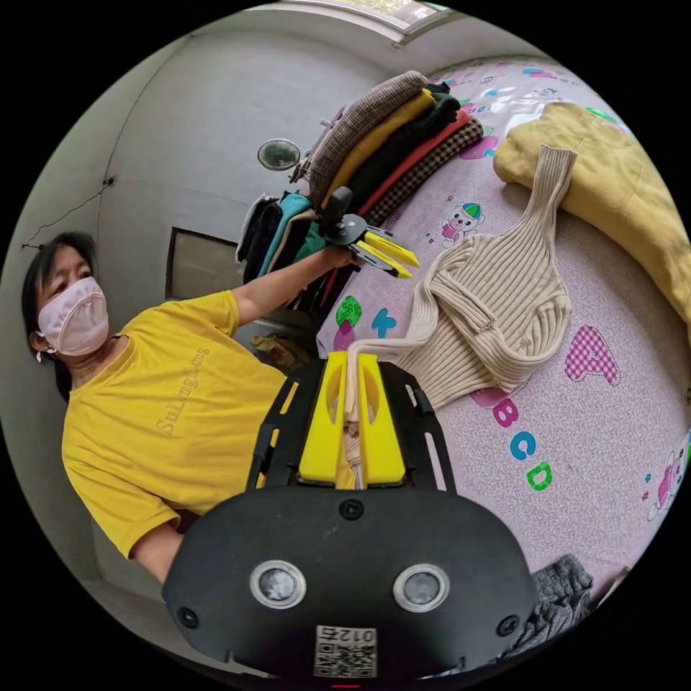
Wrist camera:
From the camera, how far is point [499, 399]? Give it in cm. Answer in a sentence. Relative to the camera, point [499, 399] sits at a depth of 26.6 centimetres.
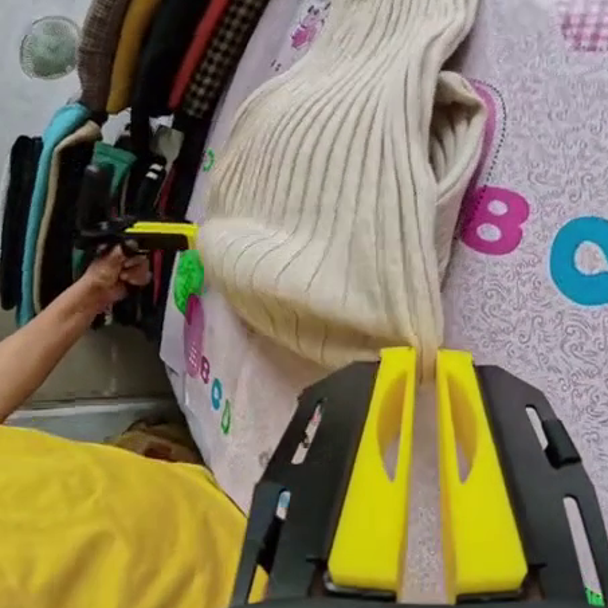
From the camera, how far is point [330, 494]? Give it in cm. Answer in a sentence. Relative to the camera, point [330, 494] sits at a depth of 7.0 centimetres.
